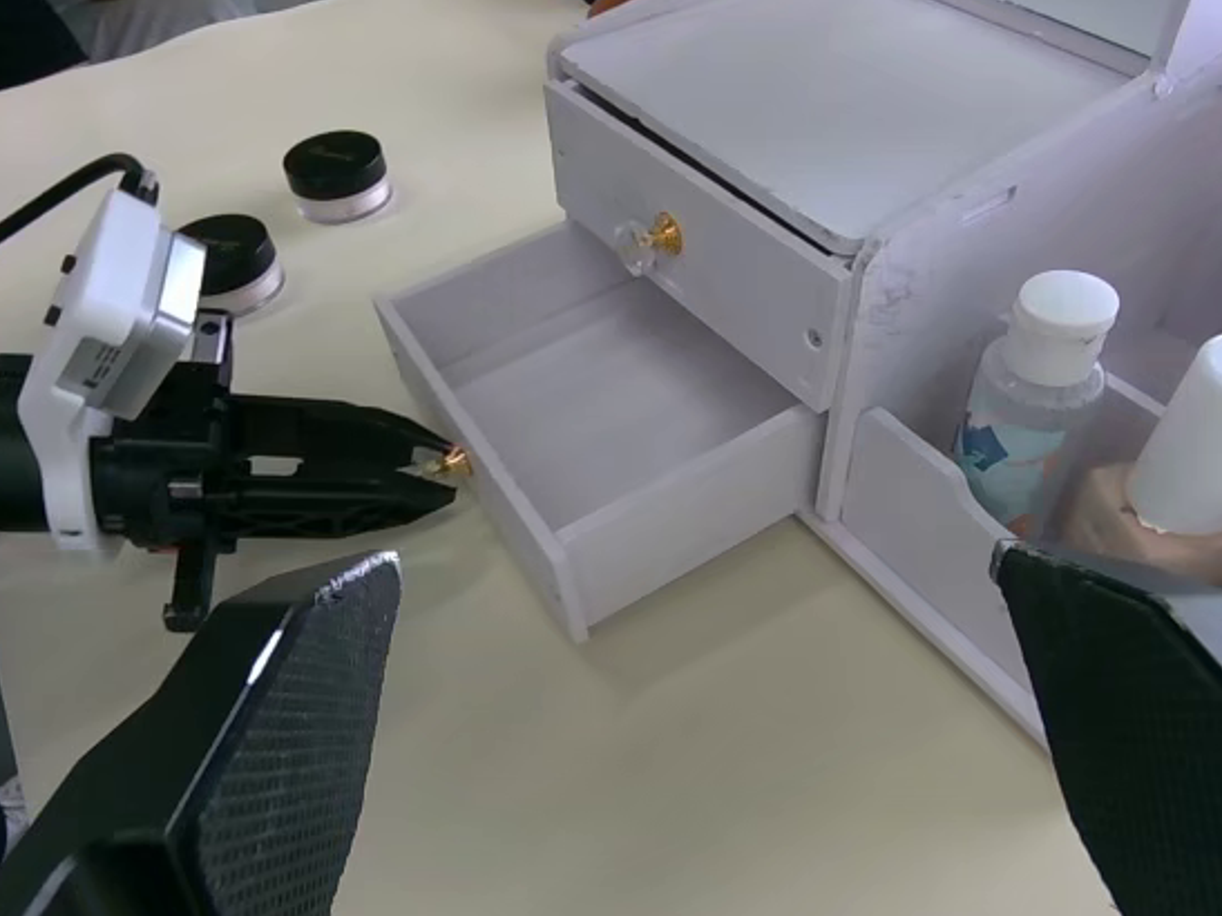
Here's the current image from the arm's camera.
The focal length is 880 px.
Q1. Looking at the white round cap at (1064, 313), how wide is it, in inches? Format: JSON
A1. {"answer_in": 1.0}

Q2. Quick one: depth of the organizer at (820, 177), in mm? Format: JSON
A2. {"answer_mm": 240}

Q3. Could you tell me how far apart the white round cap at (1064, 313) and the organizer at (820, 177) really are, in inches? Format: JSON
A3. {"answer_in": 2.9}

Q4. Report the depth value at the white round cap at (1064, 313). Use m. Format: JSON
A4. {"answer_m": 0.212}

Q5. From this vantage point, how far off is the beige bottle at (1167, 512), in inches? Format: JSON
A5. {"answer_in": 8.2}

